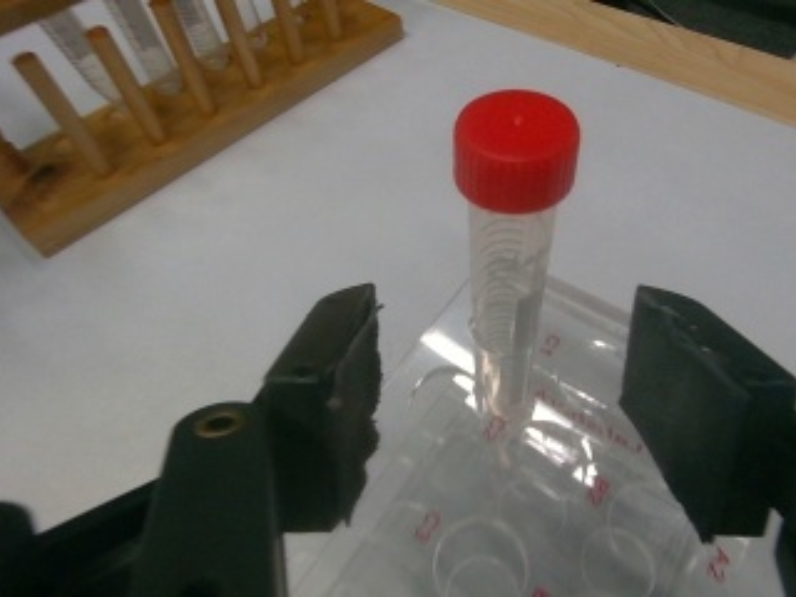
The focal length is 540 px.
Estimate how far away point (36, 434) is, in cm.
19.9
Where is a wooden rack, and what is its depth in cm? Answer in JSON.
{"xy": [63, 182], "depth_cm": 26.0}
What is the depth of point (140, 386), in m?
0.208
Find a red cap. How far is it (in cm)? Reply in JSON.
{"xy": [518, 133], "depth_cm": 8.5}
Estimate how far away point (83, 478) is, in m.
0.187
